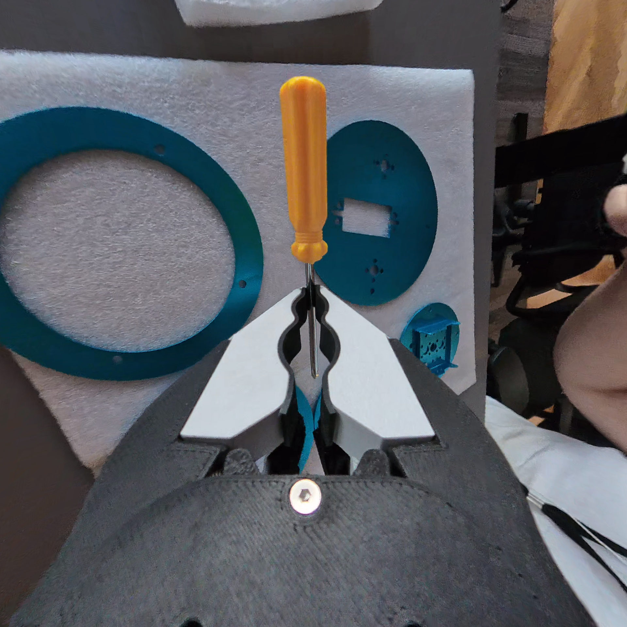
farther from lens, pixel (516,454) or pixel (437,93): Pixel (516,454).
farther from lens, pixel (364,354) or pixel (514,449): Pixel (514,449).
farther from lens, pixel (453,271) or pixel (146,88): Pixel (453,271).
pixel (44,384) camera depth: 0.119 meters.
